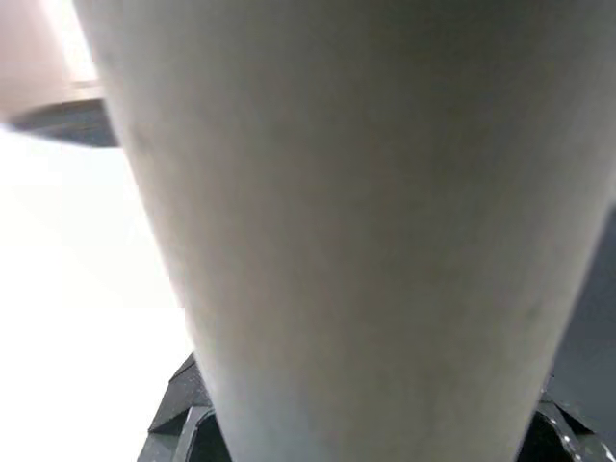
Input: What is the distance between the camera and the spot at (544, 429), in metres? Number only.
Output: 0.063
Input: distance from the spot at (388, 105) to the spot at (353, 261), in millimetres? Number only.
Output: 16
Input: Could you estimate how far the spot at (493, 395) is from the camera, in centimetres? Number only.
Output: 5.5
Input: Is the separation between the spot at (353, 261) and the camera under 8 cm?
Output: Yes.
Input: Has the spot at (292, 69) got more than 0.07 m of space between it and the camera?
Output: No.
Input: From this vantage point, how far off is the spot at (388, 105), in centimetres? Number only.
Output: 3.5
